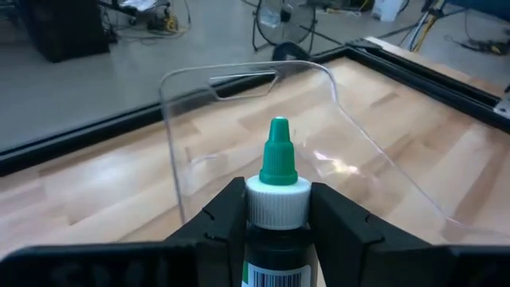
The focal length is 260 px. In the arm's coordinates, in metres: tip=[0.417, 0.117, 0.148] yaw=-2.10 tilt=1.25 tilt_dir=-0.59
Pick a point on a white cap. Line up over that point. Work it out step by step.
White cap: at (277, 202)
Spot straight below the gripper: (281, 191)
Gap right in the image ≈ -0.004 m
Gap up in the image ≈ -0.013 m
Image right, in the arm's axes = (cos(yaw), sin(yaw)) = (cos(-2.10), sin(-2.10)) = (-0.505, -0.863)
Image up, in the arm's axes = (-sin(yaw), cos(yaw)) = (0.863, -0.505)
Move = gap right × image right + gap up × image up = -0.004 × (-0.505, -0.863) + (-0.013) × (0.863, -0.505) = (-0.009, 0.010) m
Target = tip + move = (0.417, 0.117) + (-0.009, 0.010) = (0.408, 0.127) m
Distance to move = √((-0.009)² + 0.010²) = 0.013 m
Lined up already (within 0.02 m)? 0.013 < 0.02, so yes
